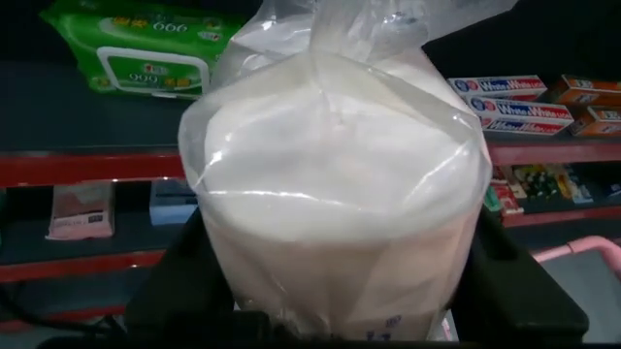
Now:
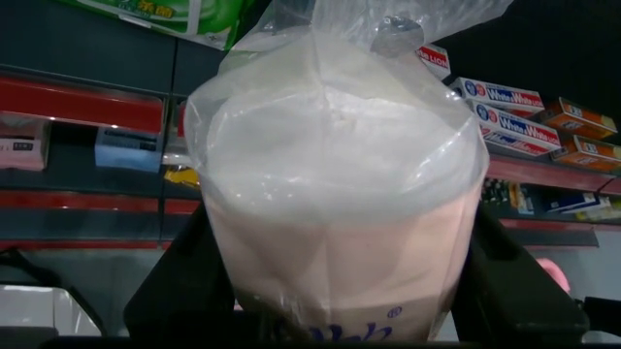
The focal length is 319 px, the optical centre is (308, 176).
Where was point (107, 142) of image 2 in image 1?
[158, 204]
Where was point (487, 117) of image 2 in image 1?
[484, 107]
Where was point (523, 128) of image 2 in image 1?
[526, 110]
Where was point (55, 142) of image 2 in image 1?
[119, 212]
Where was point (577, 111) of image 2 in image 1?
[587, 84]
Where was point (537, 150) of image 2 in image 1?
[551, 129]
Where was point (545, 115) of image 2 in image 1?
[553, 95]
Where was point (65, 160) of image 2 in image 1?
[128, 225]
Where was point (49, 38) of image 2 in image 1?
[106, 121]
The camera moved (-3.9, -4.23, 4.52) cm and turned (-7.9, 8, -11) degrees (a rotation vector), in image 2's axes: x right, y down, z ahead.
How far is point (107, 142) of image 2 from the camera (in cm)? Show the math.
In image 1: (158, 204)
Lens distortion: small
Without the rotation = (158, 204) rotated by (7.9, -8, 11) degrees = (100, 124)
Shift in y = 124 - 142 = -18 px
Pixels from centre = 124 - 176 = -52 px
Depth = (focal length · move down - pixels from centre · move ahead) / shift = (319 · (-4.23) - (-52) · 4.52) / (-18) = (-1349.37 - (-235.04)) / (-18) = -1114.33 / (-18) = 61.9 cm
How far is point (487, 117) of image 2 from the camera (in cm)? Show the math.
In image 1: (484, 107)
Lens distortion: small
Without the rotation = (484, 107) rotated by (7.9, -8, 11) degrees = (448, 96)
Shift in x = 448 - 487 = -39 px
Pixels from centre = 448 - 308 = 140 px
Depth = (focal length · move right - pixels from centre · move ahead) / shift = (319 · (-3.9) - 140 · 4.52) / (-39) = (-1244.1 - 632.8) / (-39) = -1876.9 / (-39) = 48.1 cm
